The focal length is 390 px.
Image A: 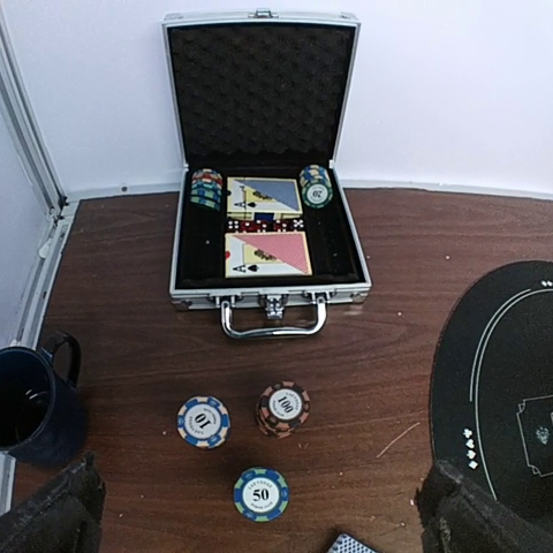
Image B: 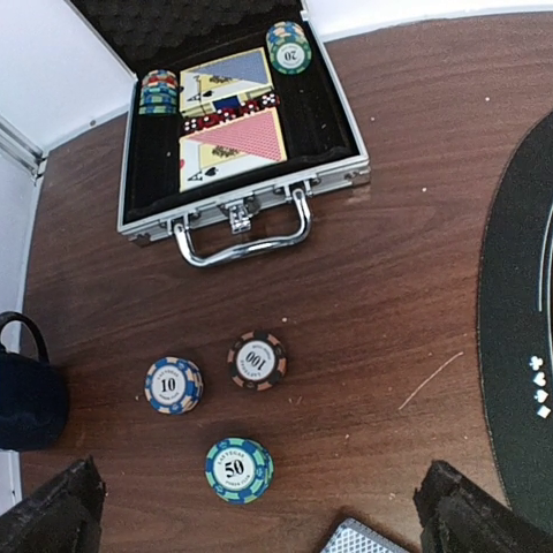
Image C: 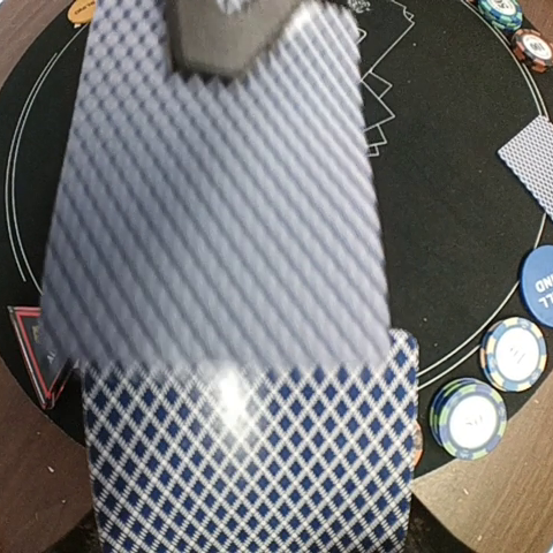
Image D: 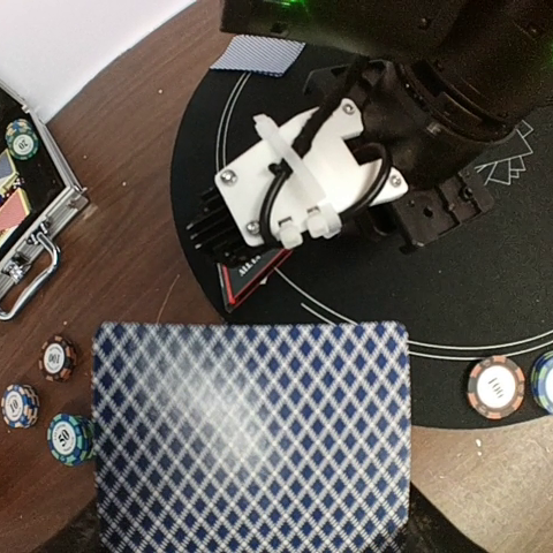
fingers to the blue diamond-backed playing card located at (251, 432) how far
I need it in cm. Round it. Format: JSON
{"estimate_cm": 4}
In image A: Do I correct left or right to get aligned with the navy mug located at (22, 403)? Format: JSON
{"estimate": "left"}
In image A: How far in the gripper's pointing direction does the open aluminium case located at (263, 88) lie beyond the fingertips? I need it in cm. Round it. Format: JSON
{"estimate_cm": 40}
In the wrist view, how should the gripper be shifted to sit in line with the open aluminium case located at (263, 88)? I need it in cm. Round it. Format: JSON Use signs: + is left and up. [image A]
{"left_cm": 0, "up_cm": 13}
